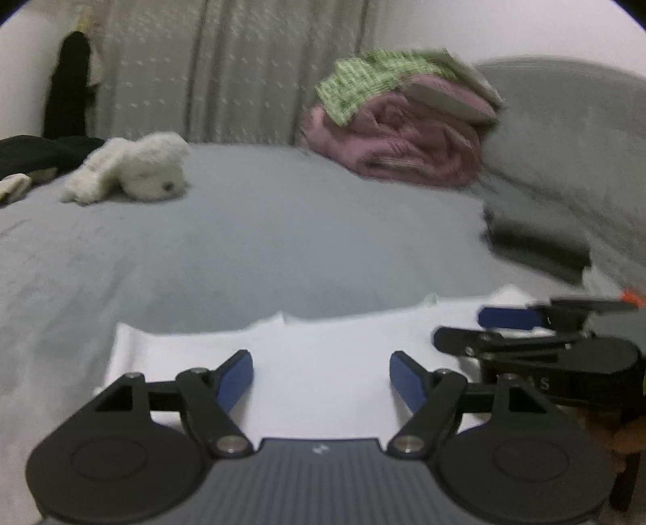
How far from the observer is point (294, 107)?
2054 millimetres

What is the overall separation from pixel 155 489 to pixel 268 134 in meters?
2.45

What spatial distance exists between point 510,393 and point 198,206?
45.9 cm

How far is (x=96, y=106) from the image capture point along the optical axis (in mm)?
1543

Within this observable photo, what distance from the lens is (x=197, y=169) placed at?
668 millimetres

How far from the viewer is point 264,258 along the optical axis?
0.31 metres

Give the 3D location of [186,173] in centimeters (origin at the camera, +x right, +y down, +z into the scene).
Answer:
(-31.5, -26.0, 62.8)

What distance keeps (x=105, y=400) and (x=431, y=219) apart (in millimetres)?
590

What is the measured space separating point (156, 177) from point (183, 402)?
0.47 meters

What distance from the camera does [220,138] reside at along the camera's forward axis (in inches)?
79.36

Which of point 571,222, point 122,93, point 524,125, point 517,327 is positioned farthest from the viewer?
point 122,93

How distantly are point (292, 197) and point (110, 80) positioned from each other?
2289 millimetres

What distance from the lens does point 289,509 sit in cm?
4.1

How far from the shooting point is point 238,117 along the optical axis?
199.3 cm

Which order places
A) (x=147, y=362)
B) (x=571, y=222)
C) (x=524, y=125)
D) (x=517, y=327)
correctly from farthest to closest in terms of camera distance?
(x=524, y=125) > (x=571, y=222) > (x=517, y=327) > (x=147, y=362)

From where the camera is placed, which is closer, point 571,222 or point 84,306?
point 84,306

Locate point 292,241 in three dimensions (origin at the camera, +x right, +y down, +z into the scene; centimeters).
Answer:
(-3.4, -5.2, 36.1)

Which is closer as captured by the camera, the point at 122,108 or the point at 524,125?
the point at 524,125

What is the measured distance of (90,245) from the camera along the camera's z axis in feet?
0.90

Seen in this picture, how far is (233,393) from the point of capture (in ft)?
0.36

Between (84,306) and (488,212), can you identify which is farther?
(488,212)

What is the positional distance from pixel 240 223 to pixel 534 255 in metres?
0.48

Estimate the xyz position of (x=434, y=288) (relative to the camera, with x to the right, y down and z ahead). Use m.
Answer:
(0.124, 0.004, 0.312)
